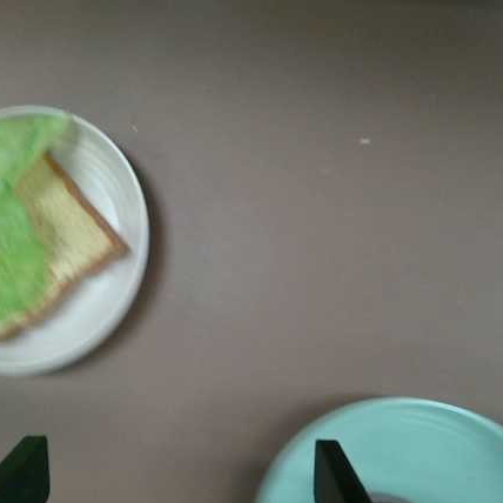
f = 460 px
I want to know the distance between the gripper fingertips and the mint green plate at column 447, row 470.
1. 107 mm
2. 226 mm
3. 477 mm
2. 226 mm
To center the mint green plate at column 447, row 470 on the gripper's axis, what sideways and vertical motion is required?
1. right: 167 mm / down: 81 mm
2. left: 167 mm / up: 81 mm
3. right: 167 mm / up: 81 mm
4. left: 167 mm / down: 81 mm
1. right: 167 mm / down: 81 mm
